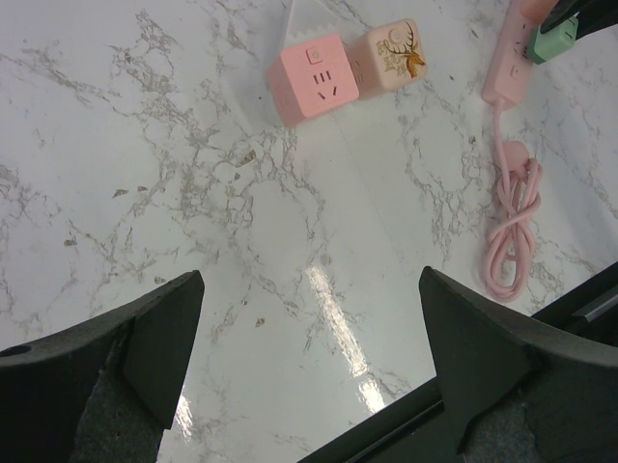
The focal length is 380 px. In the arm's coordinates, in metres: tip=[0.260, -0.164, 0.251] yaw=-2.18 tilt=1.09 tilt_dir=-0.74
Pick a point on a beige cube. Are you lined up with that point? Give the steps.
Beige cube: at (387, 57)
Going straight down, the gripper lands at: (255, 297)
Gap right in the picture ~ 0.104 m
Gap up in the picture ~ 0.216 m
Picture right, in the arm's axes = (cos(yaw), sin(yaw)) = (cos(-2.18), sin(-2.18)) = (-0.572, -0.820)
Picture up, in the arm's axes = (-sin(yaw), cos(yaw)) = (0.820, -0.572)
Move = gap right * picture right + gap up * picture up = 0.104 * (-0.572, -0.820) + 0.216 * (0.820, -0.572) = (0.118, -0.209) m
New position = tip + move = (0.260, -0.164) + (0.118, -0.209) = (0.378, -0.373) m
Length of the move = sqrt(0.118**2 + (-0.209)**2) = 0.240 m
Lined up (within 0.02 m)? 0.240 >= 0.02, so no
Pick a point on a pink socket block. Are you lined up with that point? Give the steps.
Pink socket block: at (310, 77)
Going straight down, the gripper lands at: (255, 297)
Gap right in the picture ~ 0.032 m
Gap up in the picture ~ 0.182 m
Picture right, in the arm's axes = (cos(yaw), sin(yaw)) = (cos(-2.18), sin(-2.18)) = (-0.572, -0.820)
Picture up, in the arm's axes = (-sin(yaw), cos(yaw)) = (0.820, -0.572)
Move = gap right * picture right + gap up * picture up = 0.032 * (-0.572, -0.820) + 0.182 * (0.820, -0.572) = (0.131, -0.130) m
New position = tip + move = (0.260, -0.164) + (0.131, -0.130) = (0.391, -0.294) m
Length of the move = sqrt(0.131**2 + (-0.130)**2) = 0.185 m
Lined up (within 0.02 m)? 0.185 >= 0.02, so no
